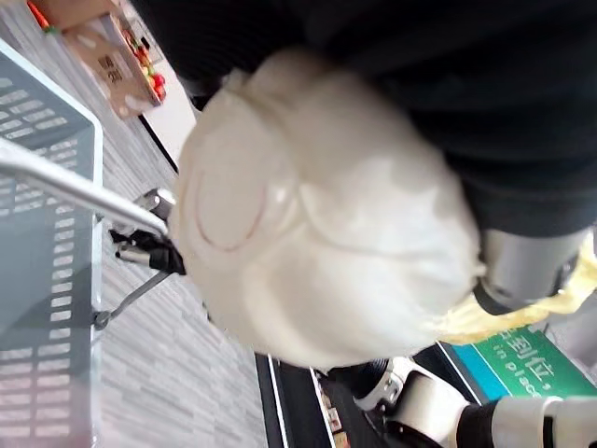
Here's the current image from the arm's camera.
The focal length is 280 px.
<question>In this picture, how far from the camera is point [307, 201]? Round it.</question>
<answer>6 centimeters</answer>
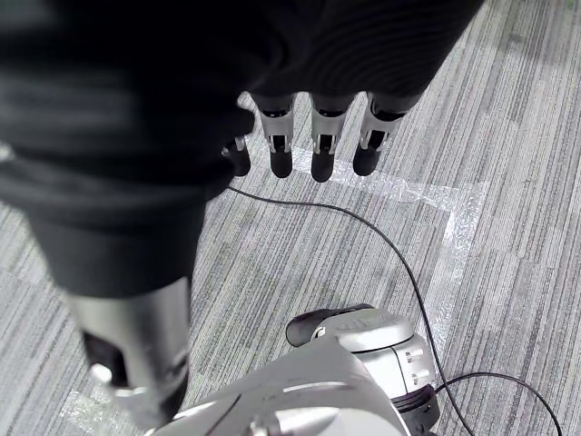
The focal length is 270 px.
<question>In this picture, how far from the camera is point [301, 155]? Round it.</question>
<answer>68 centimeters</answer>
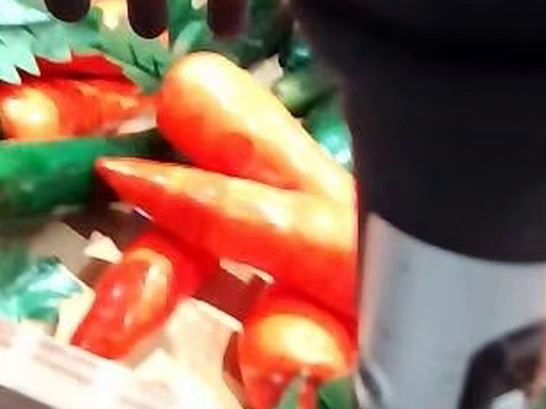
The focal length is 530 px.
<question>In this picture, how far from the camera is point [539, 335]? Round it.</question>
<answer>8 centimeters</answer>
